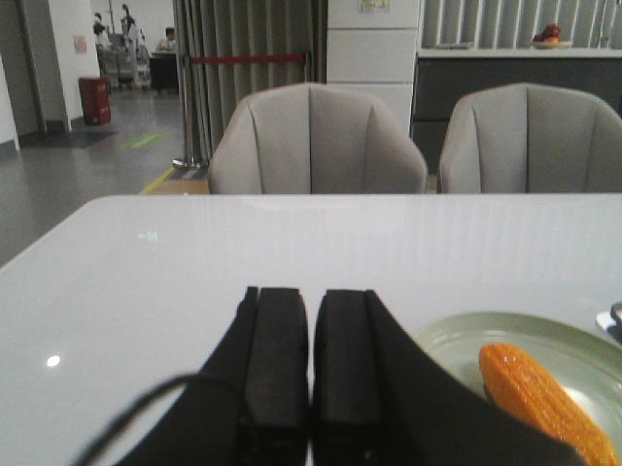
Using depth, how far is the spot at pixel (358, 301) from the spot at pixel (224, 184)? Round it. 95 centimeters
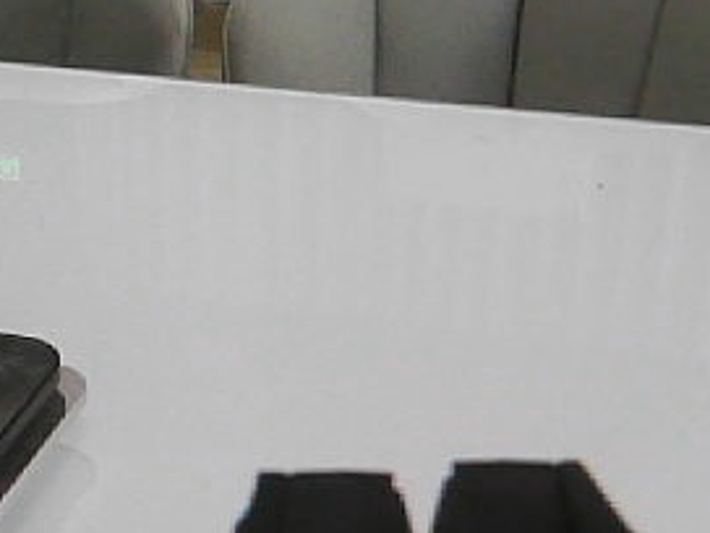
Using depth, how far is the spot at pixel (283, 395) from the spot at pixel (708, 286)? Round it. 24 centimeters
